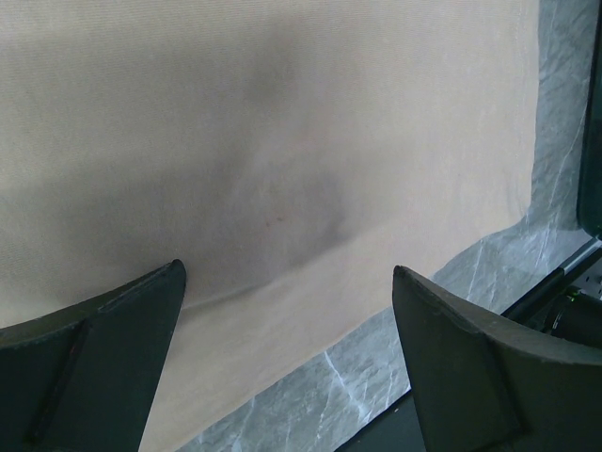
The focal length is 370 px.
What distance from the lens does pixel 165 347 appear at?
0.437 ft

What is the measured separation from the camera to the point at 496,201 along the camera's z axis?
0.872ft

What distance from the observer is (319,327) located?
0.678 ft

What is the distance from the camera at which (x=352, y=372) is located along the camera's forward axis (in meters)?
0.235

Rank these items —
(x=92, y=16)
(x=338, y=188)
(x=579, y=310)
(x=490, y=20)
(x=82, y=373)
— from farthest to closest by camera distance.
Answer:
(x=579, y=310), (x=490, y=20), (x=338, y=188), (x=92, y=16), (x=82, y=373)

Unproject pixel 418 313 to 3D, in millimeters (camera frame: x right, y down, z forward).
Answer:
(37, 27, 115)

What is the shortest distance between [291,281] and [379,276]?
6.3 cm

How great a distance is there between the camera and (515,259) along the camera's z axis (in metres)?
0.308

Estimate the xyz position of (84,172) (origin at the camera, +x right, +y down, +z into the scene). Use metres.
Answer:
(-0.073, -0.019, 0.124)

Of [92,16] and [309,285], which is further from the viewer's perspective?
[309,285]

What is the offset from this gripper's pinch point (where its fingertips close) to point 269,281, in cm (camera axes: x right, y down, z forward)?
(-0.9, 0.8, 3.0)

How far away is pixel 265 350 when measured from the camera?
19.1cm

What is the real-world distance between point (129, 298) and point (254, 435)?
0.140 metres

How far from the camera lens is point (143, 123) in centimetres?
13.0

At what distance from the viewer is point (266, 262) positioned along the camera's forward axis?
0.175 meters

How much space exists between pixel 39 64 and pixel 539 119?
0.981 ft

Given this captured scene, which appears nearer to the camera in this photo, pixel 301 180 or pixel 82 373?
pixel 82 373

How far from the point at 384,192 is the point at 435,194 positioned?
4.4 centimetres

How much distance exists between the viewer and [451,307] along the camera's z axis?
0.098m

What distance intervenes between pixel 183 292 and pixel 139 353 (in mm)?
43

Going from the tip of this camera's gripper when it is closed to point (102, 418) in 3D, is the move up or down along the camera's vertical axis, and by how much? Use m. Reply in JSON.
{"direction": "down", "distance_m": 0.030}

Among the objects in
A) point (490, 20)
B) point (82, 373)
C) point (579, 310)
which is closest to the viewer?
point (82, 373)

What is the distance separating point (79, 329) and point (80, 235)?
57 millimetres

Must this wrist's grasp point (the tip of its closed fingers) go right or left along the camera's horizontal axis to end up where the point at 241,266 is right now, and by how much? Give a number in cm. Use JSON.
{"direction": "left", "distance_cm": 2.1}

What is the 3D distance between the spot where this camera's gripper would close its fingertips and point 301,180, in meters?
0.046

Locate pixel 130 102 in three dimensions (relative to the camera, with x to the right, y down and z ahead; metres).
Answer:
(-0.058, -0.043, 0.126)

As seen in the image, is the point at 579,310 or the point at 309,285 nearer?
the point at 309,285
